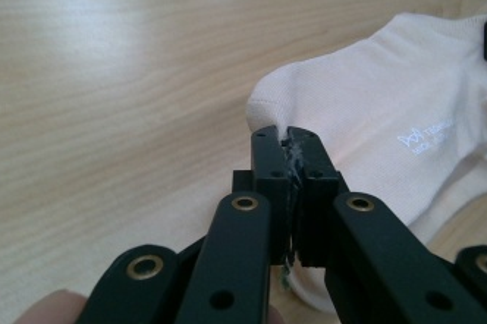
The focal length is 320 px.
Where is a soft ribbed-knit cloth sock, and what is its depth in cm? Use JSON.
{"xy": [401, 101], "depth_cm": 14.0}
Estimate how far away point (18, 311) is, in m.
0.11
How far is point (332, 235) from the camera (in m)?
0.07
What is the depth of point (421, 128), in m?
0.13
